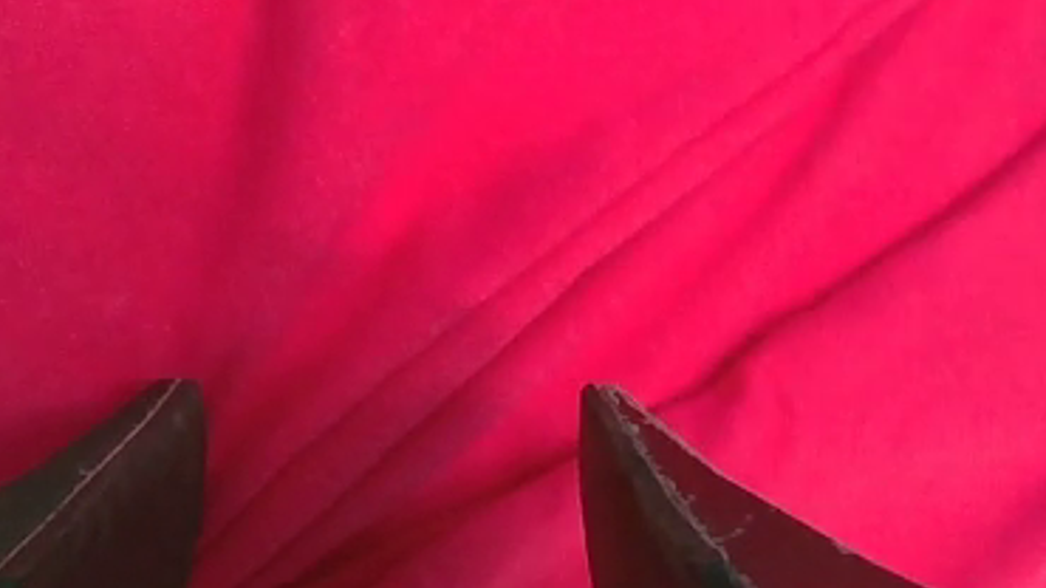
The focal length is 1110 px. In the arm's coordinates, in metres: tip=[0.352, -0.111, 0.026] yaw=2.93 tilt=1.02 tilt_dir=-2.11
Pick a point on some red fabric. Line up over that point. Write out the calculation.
Red fabric: pixel (790, 29)
Going straight down, the gripper lands at: (355, 406)
Offset right in the picture ≈ 0.085 m
Offset up in the picture ≈ 0.066 m
Picture right, in the arm's axes = (cos(yaw), sin(yaw)) = (cos(2.93), sin(2.93)) = (-0.978, 0.210)
Picture up, in the arm's axes = (-sin(yaw), cos(yaw)) = (-0.210, -0.978)
Move = offset right × picture right + offset up × picture up = 0.085 × (-0.978, 0.210) + 0.066 × (-0.210, -0.978) = (-0.097, -0.047) m
New position = tip + move = (0.352, -0.111) + (-0.097, -0.047) = (0.255, -0.158) m
Distance to move = √((-0.097)² + (-0.047)²) = 0.108 m
Lined up already (within 0.02 m)? 0.108 ≥ 0.02, so no
